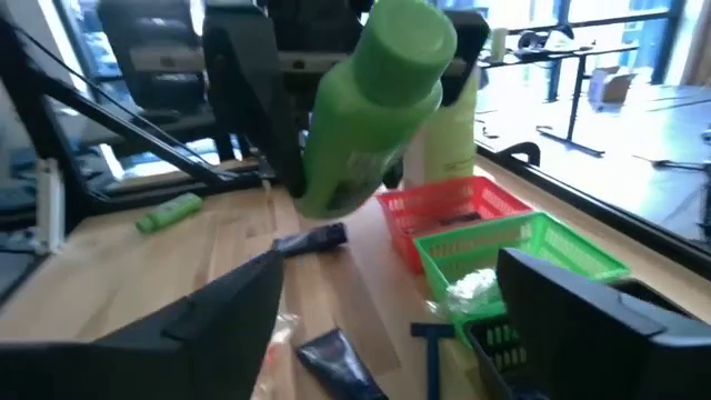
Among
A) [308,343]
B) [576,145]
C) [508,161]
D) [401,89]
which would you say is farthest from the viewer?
[576,145]

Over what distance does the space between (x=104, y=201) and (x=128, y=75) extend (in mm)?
556

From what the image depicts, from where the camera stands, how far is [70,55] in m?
2.54

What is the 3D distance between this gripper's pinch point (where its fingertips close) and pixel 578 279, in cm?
4.8

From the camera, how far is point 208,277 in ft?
1.40

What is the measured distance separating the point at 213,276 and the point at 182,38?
0.32 m

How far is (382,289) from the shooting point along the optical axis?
0.38 meters

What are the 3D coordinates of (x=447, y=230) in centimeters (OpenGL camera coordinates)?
(8.6, -3.2, -36.8)

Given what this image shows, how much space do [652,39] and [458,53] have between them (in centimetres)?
489.4

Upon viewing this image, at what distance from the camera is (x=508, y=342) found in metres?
0.27

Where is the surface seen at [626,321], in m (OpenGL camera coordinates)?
(0.046, -0.022, -0.063)

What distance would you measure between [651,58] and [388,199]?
4778mm

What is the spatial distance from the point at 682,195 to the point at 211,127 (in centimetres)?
250.0

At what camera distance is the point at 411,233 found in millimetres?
463

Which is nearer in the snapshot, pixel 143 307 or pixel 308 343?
pixel 308 343

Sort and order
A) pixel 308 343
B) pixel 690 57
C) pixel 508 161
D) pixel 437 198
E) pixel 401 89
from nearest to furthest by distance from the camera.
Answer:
pixel 401 89
pixel 308 343
pixel 437 198
pixel 508 161
pixel 690 57

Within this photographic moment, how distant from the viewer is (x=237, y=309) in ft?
0.24

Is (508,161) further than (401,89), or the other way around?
(508,161)

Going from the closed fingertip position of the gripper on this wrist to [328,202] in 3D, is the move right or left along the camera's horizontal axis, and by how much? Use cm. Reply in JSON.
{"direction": "left", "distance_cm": 2.4}

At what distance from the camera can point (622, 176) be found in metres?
2.35

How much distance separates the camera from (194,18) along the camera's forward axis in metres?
0.16

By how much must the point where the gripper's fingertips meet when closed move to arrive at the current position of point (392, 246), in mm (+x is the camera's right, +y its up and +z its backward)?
(27, -40, -344)

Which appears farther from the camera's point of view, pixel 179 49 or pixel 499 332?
pixel 499 332

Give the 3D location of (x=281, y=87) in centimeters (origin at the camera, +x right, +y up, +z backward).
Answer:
(-3.4, 4.7, -15.0)

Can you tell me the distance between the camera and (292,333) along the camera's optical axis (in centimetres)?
33.4

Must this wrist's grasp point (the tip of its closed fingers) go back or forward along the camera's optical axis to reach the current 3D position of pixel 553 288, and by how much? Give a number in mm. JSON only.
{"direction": "back", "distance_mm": 29}

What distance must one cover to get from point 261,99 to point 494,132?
11.861 feet
